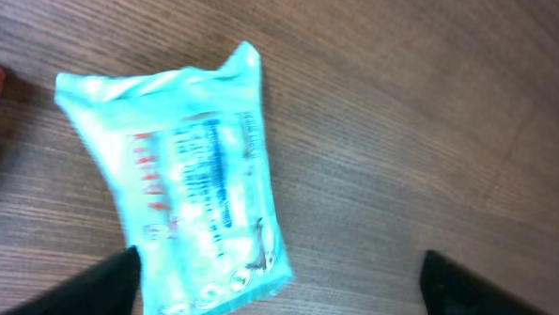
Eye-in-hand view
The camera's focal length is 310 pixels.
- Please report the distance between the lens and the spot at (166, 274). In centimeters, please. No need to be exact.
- ~13 cm
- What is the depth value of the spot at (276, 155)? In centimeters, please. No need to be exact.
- ~17 cm
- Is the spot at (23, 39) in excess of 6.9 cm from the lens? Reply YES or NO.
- YES
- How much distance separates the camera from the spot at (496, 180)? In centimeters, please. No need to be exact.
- ~26 cm
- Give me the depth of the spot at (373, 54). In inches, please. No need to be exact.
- ~7 in
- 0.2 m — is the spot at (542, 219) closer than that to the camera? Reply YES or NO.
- NO
